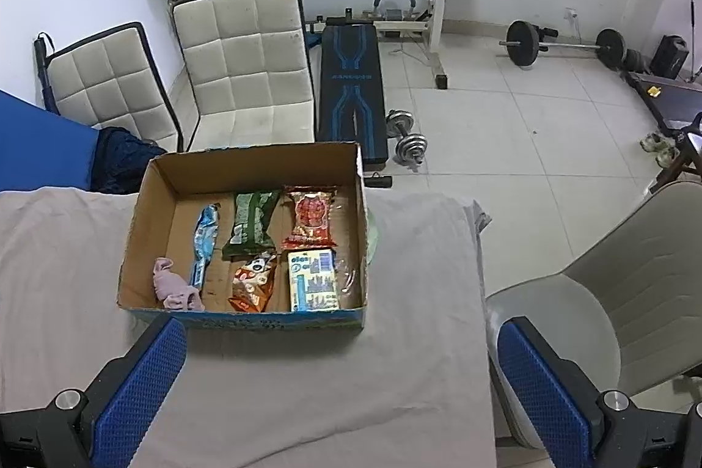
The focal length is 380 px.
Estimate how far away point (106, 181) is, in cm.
99.7
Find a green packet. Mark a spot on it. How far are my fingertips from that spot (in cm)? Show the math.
Where the fingertips would meet: at (342, 315), depth ~ 12.9 cm
Green packet: at (253, 208), depth ~ 57.2 cm
Forward = object depth - fingertip depth = 57.2 - 12.9 = 44.3 cm
Right of the fingertips ~ -13.5 cm
Down from the fingertips ~ -4.1 cm
Straight-line distance = sqrt(forward**2 + right**2 + down**2) = sqrt(44.3**2 + (-13.5)**2 + (-4.1)**2) = 46.5 cm
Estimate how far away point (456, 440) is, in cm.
42.0
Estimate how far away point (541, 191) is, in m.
1.48
